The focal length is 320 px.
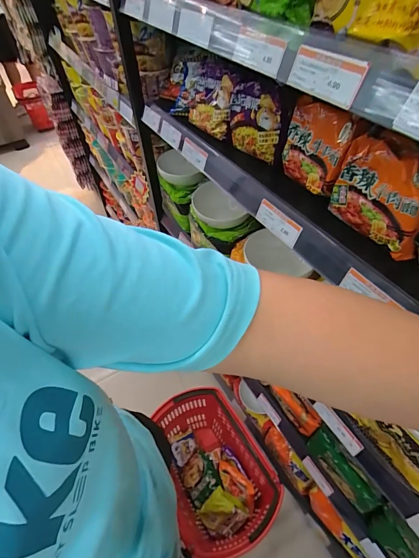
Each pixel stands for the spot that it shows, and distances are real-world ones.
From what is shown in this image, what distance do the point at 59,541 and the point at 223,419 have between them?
3.388 ft

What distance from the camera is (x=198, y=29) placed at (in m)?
0.51

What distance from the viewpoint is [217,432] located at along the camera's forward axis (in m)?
1.32

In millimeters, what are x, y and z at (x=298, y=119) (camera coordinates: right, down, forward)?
(143, -256, 521)

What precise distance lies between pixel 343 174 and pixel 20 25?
83.05 inches

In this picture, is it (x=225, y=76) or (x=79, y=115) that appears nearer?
(x=225, y=76)

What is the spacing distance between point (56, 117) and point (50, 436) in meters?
2.21

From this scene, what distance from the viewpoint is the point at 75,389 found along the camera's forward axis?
212mm

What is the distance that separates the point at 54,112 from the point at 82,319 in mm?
2166

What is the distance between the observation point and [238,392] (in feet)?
4.07

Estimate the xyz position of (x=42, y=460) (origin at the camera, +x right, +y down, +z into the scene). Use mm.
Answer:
(-96, 104, 186)

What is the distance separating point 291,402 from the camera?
872 mm

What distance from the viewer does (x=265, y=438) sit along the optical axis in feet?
3.80

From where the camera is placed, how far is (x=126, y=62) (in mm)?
901

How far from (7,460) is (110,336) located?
79 mm

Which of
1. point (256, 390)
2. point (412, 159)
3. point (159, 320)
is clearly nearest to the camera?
point (159, 320)

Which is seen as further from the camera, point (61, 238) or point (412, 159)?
point (412, 159)

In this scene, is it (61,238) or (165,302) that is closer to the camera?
(61,238)

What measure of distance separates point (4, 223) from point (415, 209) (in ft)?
1.37

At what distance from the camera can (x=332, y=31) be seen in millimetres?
334

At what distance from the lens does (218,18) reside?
0.47 meters

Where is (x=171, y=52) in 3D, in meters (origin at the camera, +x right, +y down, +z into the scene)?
(-0.095, -0.570, 0.816)

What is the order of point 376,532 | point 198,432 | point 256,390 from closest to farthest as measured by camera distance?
1. point 376,532
2. point 256,390
3. point 198,432
